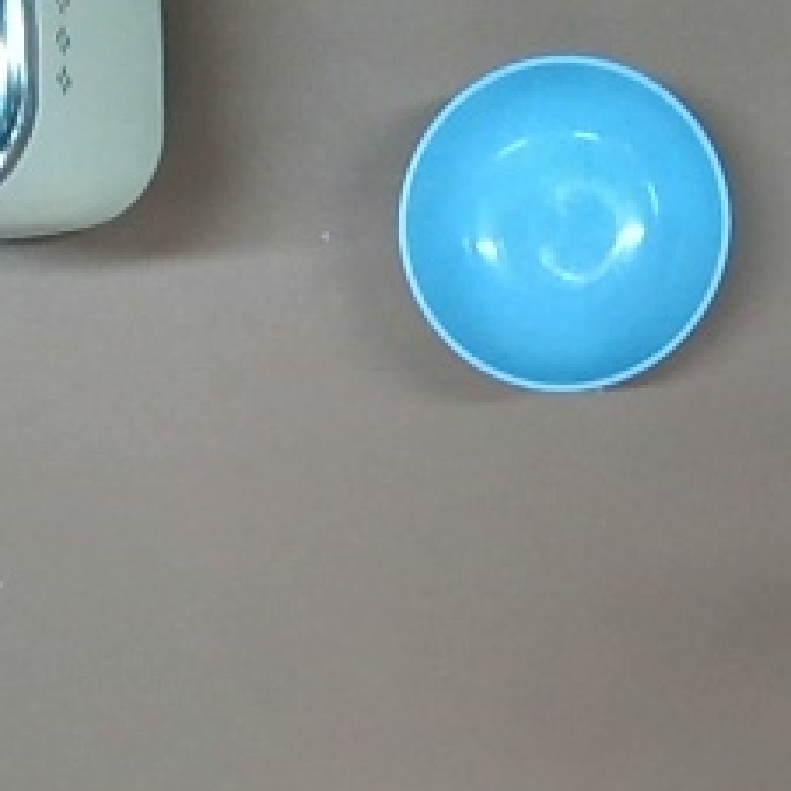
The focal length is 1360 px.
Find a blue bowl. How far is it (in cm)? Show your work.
Position in the image: (568, 187)
Endpoints: (565, 57), (565, 390)
Apparent span = 390 − 57 = 333 px
True span ≈ 14.0 cm
Distance = focal length × true span ÷ apparent span = 1360 × 14.0 ÷ 333 = 57.2 cm
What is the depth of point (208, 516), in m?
0.635
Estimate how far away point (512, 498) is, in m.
0.630
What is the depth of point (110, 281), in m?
0.616
